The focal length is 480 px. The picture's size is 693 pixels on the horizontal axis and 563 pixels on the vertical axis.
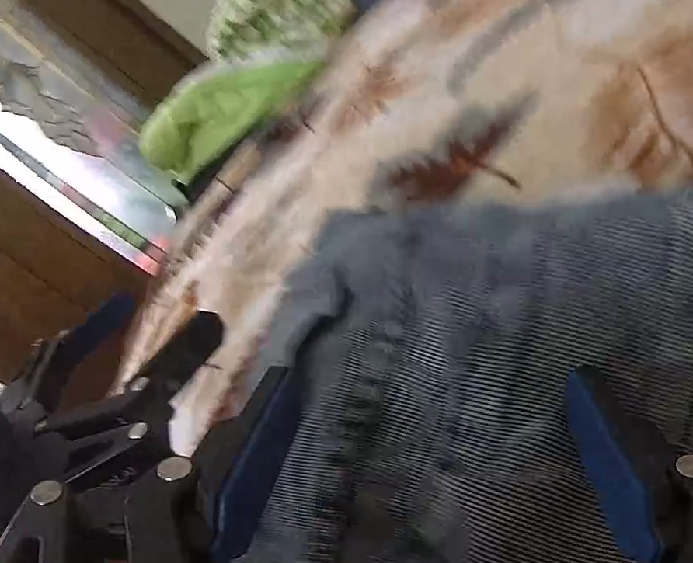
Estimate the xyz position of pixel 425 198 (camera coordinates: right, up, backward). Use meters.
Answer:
(0.051, 0.054, -0.304)

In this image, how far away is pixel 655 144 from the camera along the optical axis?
0.181m

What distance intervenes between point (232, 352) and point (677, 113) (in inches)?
14.10

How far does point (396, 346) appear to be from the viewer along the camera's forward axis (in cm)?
16.3

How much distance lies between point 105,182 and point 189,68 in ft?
1.319

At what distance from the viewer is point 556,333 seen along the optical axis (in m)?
0.122

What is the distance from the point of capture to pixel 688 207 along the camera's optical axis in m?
0.103

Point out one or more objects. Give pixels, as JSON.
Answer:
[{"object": "glass door", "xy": [1, 83]}]

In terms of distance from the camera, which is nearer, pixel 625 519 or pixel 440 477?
pixel 625 519

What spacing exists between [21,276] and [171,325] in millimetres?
628

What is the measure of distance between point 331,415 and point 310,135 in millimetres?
470

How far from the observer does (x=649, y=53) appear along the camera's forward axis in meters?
0.208

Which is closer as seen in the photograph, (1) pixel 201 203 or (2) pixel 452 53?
(2) pixel 452 53

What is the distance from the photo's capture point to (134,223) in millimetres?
1119

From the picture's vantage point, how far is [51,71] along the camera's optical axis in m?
0.971

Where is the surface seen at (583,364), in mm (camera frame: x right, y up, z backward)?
(58, -22, -106)

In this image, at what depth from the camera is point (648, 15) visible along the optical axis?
222 millimetres

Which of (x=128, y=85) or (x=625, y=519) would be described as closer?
(x=625, y=519)
